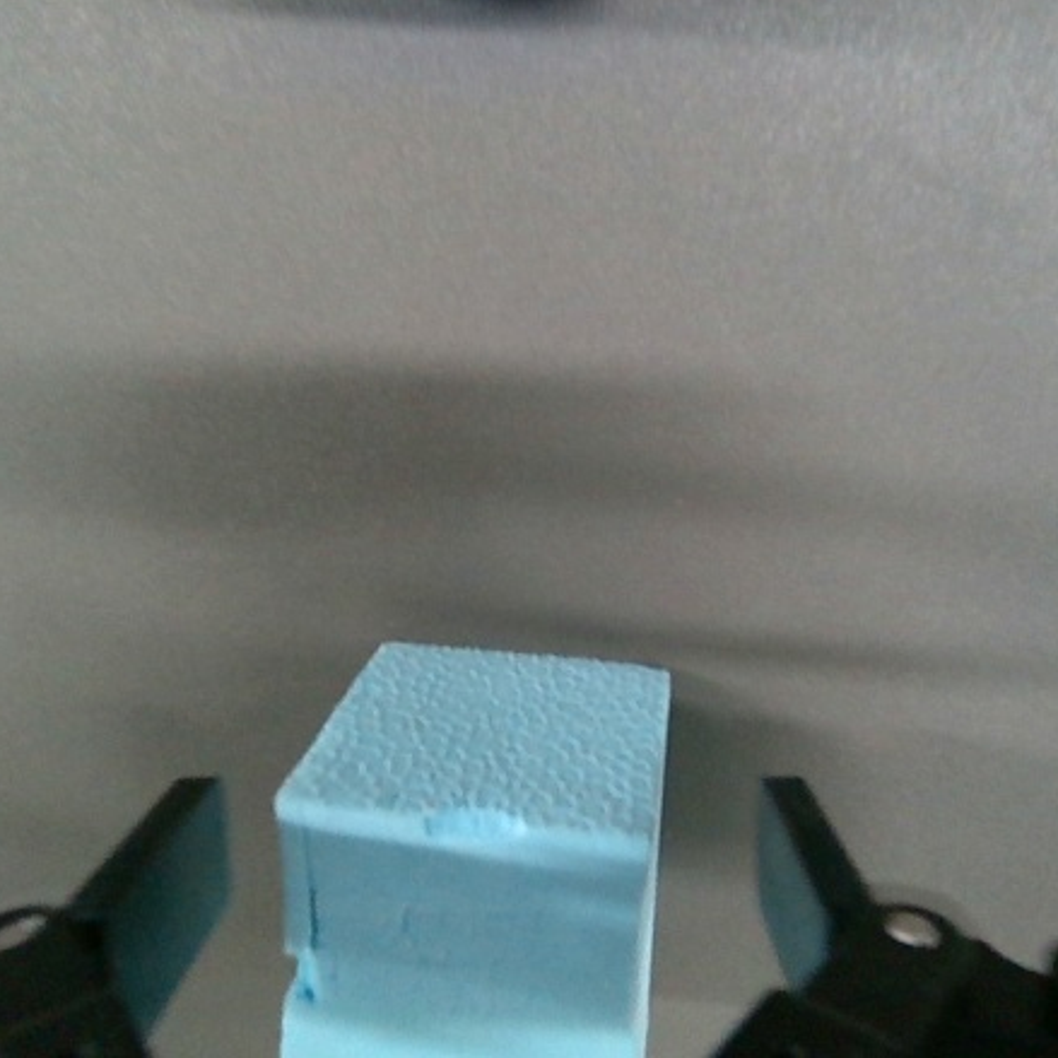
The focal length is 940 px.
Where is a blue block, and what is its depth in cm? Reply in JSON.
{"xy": [471, 810], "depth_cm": 12.8}
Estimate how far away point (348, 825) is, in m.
0.127
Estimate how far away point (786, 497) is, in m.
0.172
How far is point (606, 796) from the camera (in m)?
0.133
